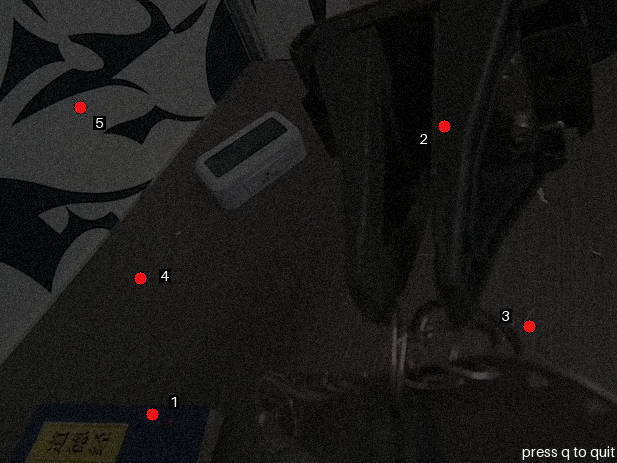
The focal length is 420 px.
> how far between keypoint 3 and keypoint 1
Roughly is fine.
344 mm.
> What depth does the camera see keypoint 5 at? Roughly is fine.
633 mm.
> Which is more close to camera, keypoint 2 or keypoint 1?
Keypoint 2.
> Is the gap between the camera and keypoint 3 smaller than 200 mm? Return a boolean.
False
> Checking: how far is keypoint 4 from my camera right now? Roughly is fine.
576 mm.
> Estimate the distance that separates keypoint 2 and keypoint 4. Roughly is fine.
534 mm.
